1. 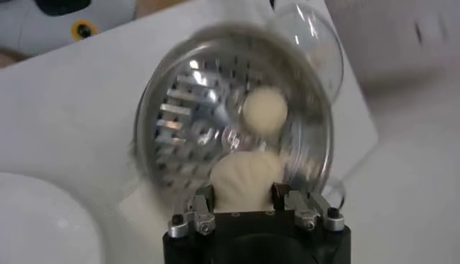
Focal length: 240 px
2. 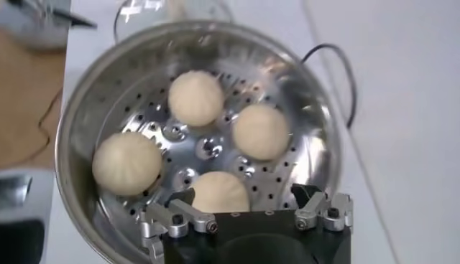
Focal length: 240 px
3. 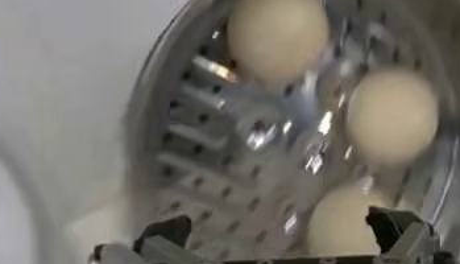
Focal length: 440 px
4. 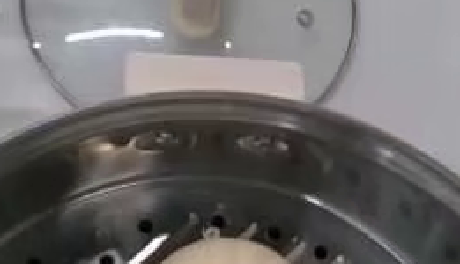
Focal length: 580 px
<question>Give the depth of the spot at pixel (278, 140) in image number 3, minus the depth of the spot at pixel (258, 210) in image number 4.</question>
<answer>6.6 cm</answer>
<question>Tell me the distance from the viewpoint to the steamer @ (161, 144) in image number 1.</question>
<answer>33.6 cm</answer>
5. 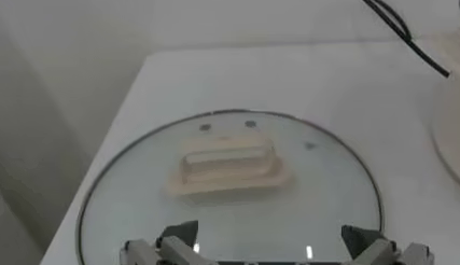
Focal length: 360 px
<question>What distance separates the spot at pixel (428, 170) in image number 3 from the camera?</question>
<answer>38.3 cm</answer>
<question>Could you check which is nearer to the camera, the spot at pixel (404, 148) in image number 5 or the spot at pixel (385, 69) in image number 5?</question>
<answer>the spot at pixel (404, 148) in image number 5</answer>
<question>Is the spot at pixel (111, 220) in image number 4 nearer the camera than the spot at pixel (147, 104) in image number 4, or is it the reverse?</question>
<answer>the spot at pixel (147, 104) in image number 4</answer>
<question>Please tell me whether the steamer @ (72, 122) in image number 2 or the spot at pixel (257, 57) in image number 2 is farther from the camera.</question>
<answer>the spot at pixel (257, 57) in image number 2</answer>
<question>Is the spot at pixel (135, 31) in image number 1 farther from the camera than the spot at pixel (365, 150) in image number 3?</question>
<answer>yep</answer>
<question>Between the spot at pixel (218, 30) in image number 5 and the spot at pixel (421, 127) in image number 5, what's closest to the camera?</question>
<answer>the spot at pixel (421, 127) in image number 5</answer>
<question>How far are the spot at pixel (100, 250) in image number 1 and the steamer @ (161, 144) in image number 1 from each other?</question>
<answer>24.4 cm</answer>
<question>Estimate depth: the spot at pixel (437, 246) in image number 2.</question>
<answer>45.4 cm</answer>
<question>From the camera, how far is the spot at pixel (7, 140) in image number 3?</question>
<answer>43.9 cm</answer>
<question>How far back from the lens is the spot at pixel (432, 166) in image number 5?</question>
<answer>35.9 cm</answer>
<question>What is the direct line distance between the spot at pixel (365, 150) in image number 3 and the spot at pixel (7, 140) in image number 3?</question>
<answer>34.1 cm</answer>
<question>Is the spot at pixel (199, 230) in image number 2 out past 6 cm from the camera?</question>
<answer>yep</answer>
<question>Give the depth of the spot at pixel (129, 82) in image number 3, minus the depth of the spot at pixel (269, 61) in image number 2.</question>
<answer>13.8 cm</answer>
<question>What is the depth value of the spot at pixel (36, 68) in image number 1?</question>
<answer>38.9 cm</answer>
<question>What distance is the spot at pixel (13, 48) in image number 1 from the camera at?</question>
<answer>76.6 cm</answer>
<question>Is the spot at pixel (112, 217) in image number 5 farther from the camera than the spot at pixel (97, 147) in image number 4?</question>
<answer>yep</answer>
